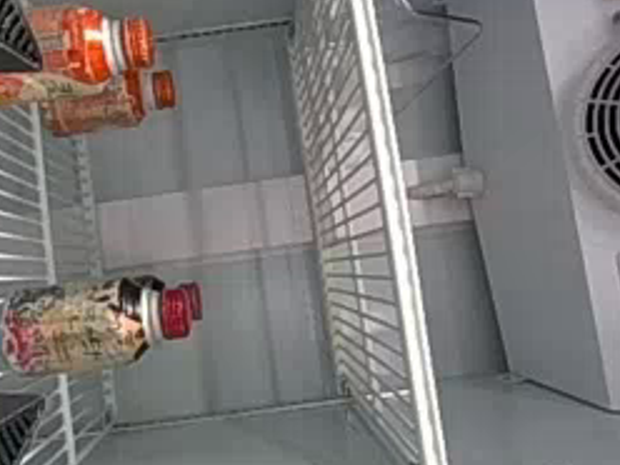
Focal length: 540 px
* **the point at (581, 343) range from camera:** 53 cm.
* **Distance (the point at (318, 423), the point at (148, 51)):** 40 cm.
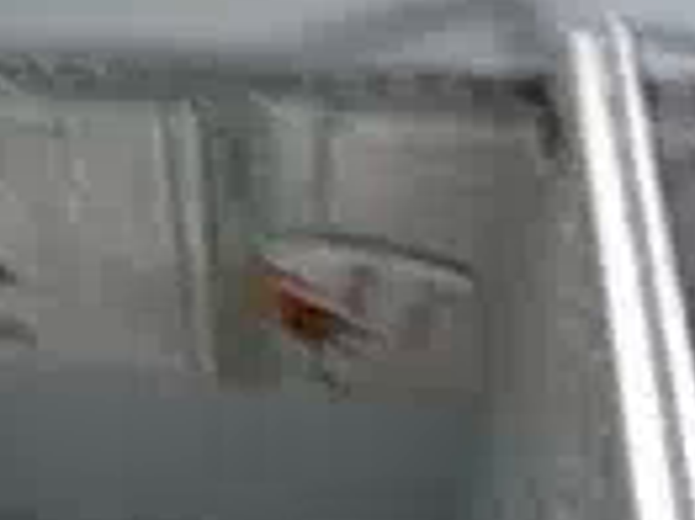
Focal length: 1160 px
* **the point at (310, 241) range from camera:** 36 cm.
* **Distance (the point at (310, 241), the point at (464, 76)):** 8 cm.
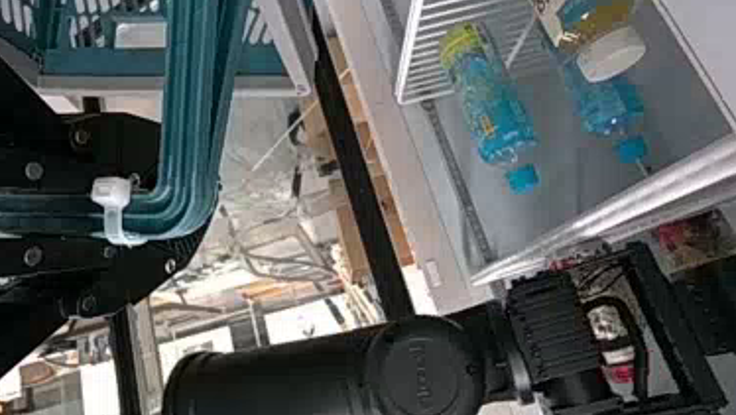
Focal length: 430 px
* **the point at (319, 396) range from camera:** 28 cm.
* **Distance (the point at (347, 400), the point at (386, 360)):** 4 cm.
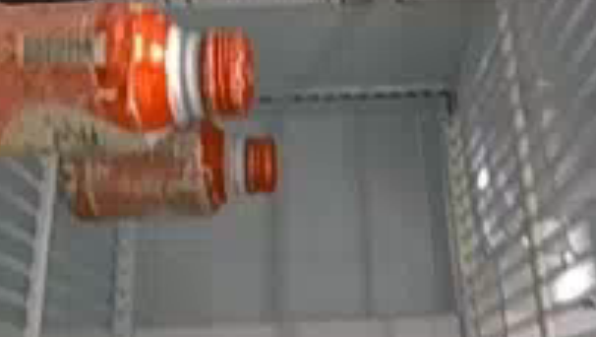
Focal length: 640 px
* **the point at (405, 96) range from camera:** 56 cm.
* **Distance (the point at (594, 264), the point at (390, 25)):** 24 cm.
